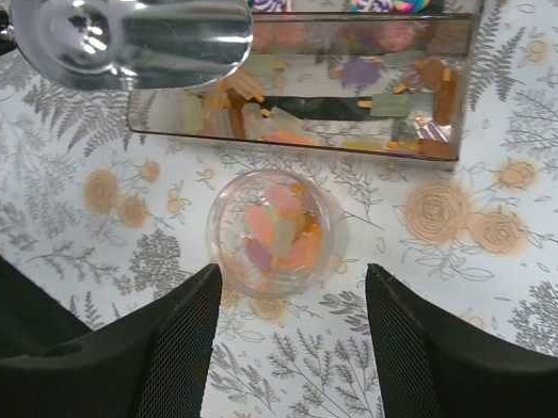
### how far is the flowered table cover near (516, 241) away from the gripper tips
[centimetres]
About 18.9cm from the flowered table cover.

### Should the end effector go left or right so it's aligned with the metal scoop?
For the metal scoop, it's left.

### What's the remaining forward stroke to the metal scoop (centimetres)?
Estimated 11.9cm.

